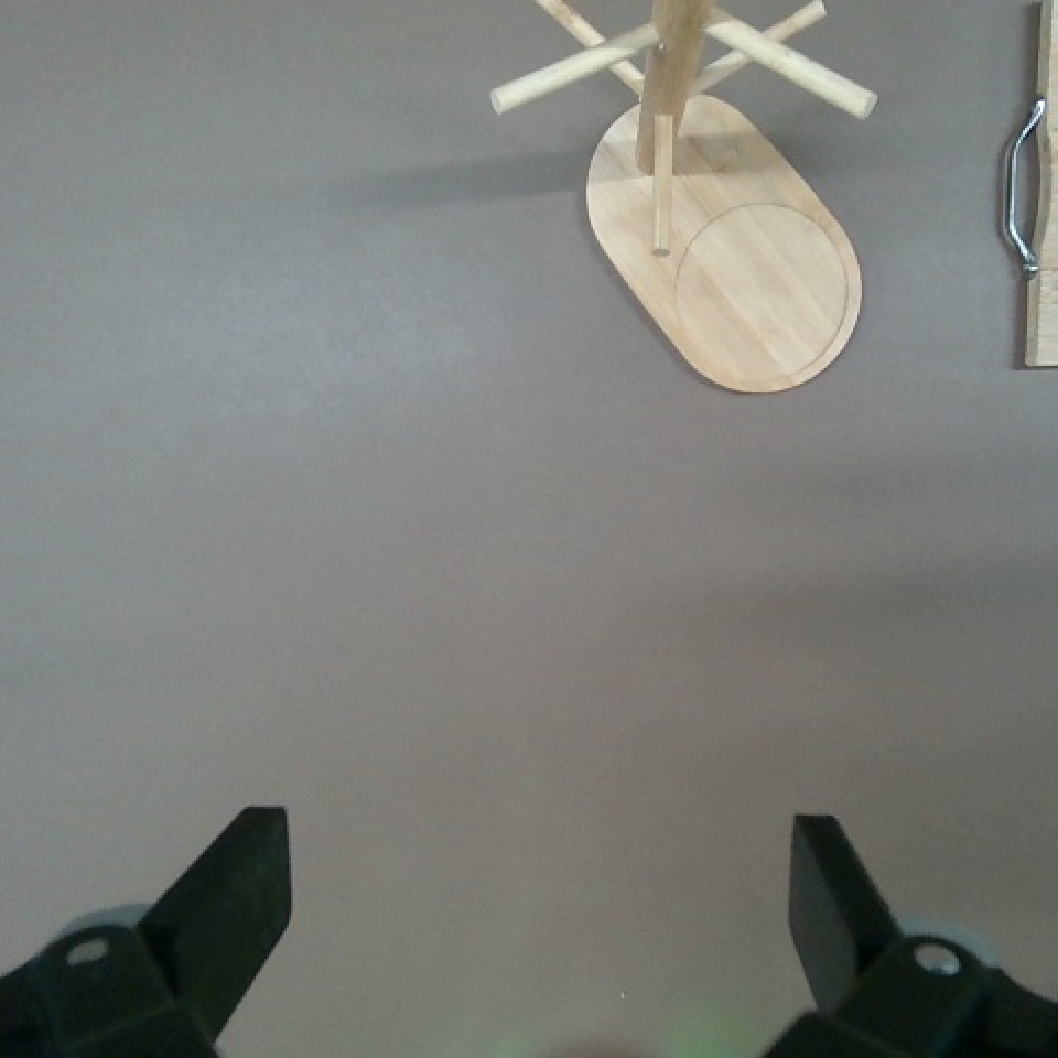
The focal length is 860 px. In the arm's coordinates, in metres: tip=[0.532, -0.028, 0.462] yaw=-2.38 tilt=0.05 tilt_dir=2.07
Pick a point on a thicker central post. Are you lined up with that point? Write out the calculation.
Thicker central post: at (684, 56)
Spot straight below the gripper: (589, 538)
Error right in the image: about 0.050 m
Error up in the image: about 0.242 m
Image right, in the arm's axes = (cos(yaw), sin(yaw)) = (cos(-2.38), sin(-2.38)) = (-0.724, -0.690)
Image up, in the arm's axes = (-sin(yaw), cos(yaw)) = (0.690, -0.724)
Move = error right * image right + error up * image up = 0.050 * (-0.724, -0.690) + 0.242 * (0.690, -0.724) = (0.131, -0.210) m
Target = tip + move = (0.532, -0.028) + (0.131, -0.210) = (0.663, -0.238) m
Distance to move = sqrt(0.131^2 + (-0.210)^2) = 0.248 m
Lined up (within 0.02 m)? 0.248 >= 0.02, so no
